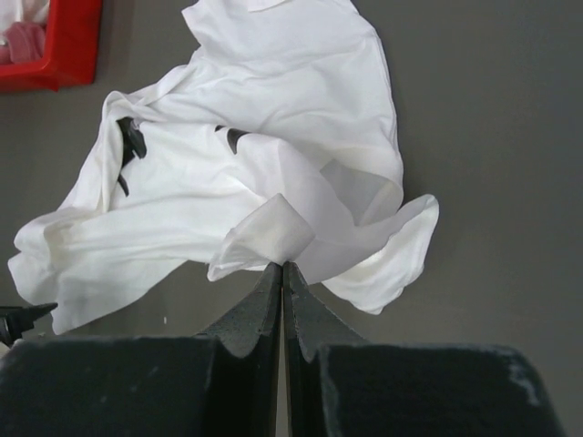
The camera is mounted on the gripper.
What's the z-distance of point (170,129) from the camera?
42.5 cm.
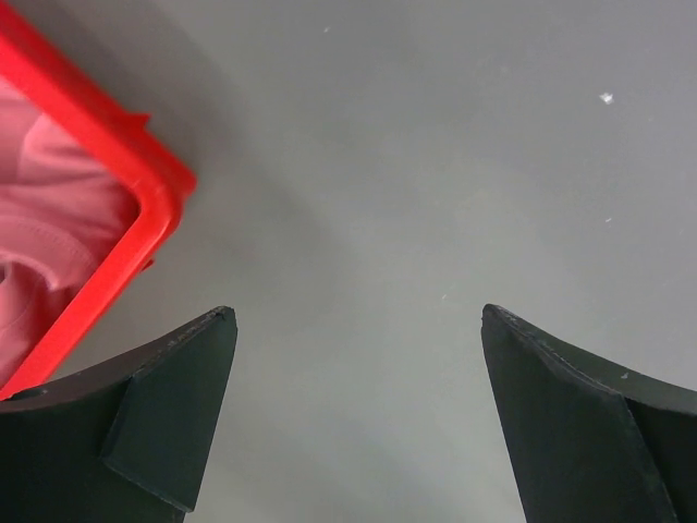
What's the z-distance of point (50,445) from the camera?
6.1 cm.
